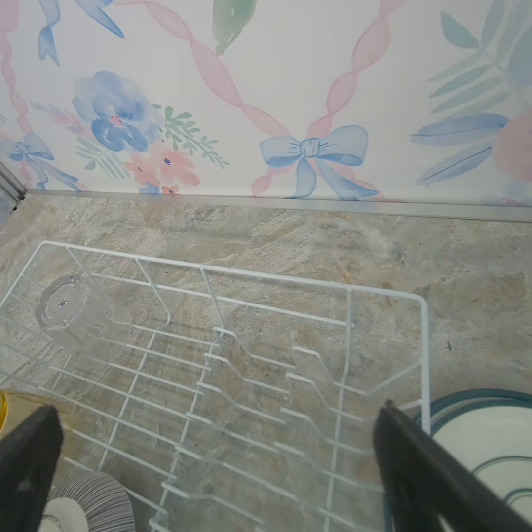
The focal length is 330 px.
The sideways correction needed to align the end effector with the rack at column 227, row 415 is 15 mm right.
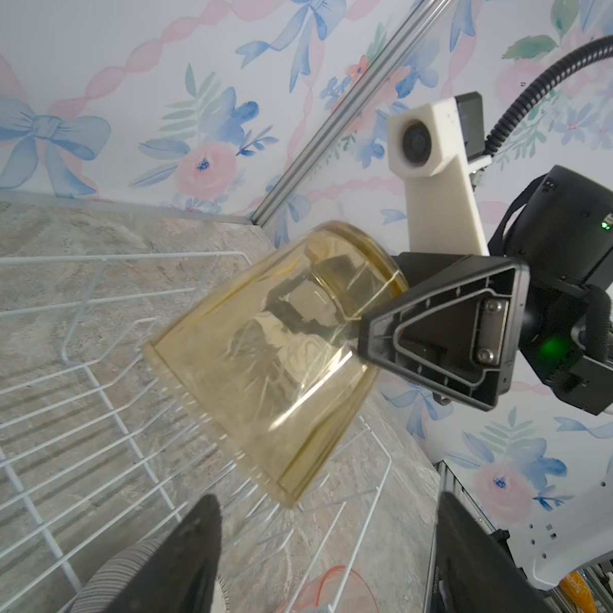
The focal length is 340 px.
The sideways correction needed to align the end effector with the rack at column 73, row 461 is 216 mm left.
